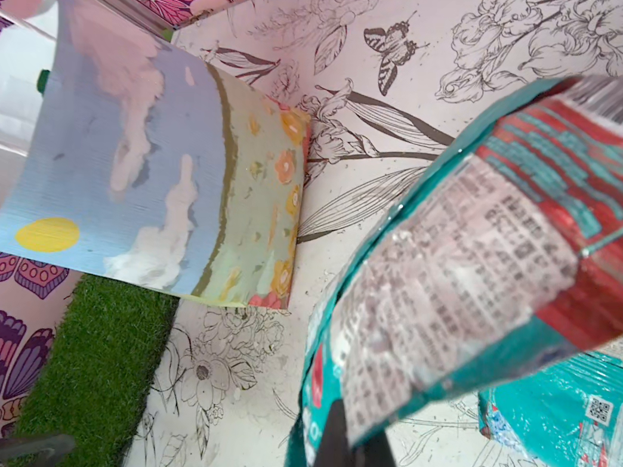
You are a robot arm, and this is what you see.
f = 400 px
(1) What depth does the camera see pixel (86,159) at?
Solution: About 25.0 centimetres.
(2) Please determine whether pixel (615,355) is closer to the camera than pixel (438,427). True or false?
Solution: True.
(3) What depth would a depth sensor at the camera report for pixel (47,204)?
Solution: About 23.9 centimetres.
(4) How much further away from here is pixel (286,396) than pixel (555,422)?
Solution: About 17.7 centimetres.
